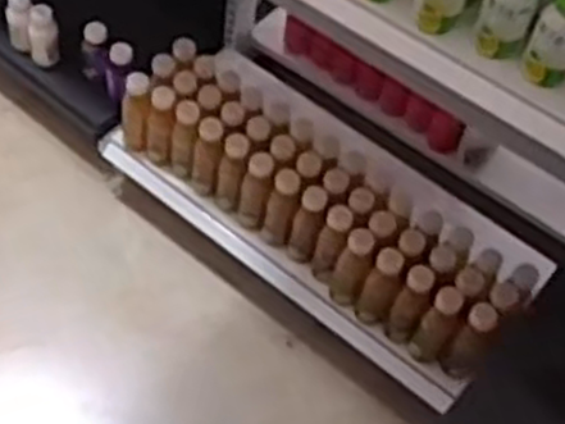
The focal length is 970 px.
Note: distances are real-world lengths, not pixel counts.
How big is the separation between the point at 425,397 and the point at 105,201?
0.74m

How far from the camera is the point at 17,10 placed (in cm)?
192.3

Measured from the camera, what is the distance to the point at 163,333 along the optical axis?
181.7 cm

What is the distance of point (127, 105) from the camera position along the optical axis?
1.81 meters

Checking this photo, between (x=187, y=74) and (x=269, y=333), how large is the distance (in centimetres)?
50.3

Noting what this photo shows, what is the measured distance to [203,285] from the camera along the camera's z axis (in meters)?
1.86

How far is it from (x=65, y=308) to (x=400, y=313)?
63.8cm

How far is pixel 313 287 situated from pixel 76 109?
0.64 meters

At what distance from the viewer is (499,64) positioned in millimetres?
1250

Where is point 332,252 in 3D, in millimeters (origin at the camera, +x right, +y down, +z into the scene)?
(82, 71, 1673)

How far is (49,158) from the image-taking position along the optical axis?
195.8 cm

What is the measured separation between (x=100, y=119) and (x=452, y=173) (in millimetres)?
704

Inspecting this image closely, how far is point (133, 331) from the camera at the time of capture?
1820 millimetres

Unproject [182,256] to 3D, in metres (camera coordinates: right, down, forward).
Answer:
(-0.198, 0.089, 1.894)

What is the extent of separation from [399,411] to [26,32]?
3.403 feet

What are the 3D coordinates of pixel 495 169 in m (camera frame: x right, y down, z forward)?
(0.400, -0.078, 1.910)

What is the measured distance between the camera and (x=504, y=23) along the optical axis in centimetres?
121.6

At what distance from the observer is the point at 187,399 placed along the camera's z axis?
5.783 ft
